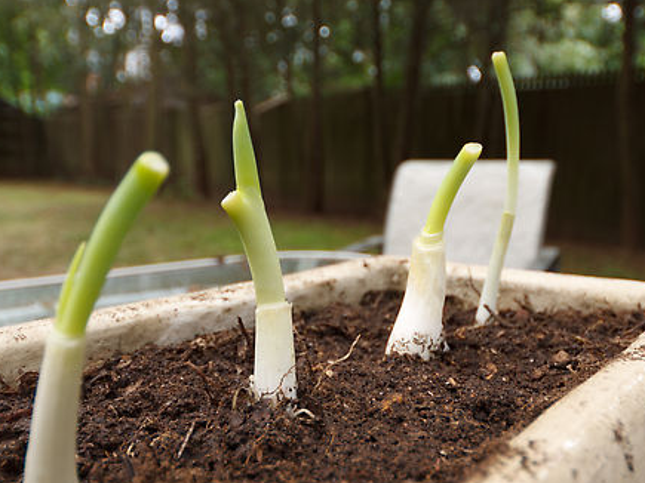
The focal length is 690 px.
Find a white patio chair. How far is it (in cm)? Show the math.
Position in the image: (470, 212)
Opposite edges: (347, 246), (546, 215)
Size in pixels = sqrt((546 - 347)**2 + (246 - 215)**2) = 201 px
Real size ~ 58.0 cm
Distance from the camera = focal length * real size / size in pixels = 690 * 58.0 / 201 = 199.1 cm
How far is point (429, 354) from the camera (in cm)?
103.7
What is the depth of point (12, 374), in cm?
97.1
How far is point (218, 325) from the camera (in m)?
1.091
